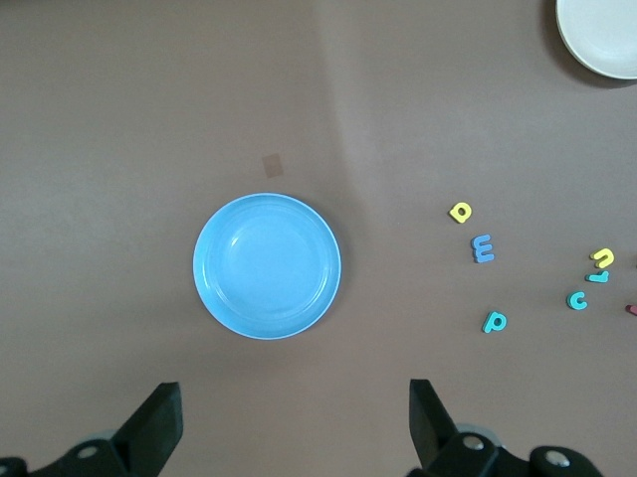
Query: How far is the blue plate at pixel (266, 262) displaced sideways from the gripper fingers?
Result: About 6.7 cm to the left.
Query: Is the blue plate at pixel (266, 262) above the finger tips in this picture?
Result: Yes.
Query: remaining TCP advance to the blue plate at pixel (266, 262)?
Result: Approximately 37.3 cm.
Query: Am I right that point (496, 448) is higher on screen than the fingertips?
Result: No.
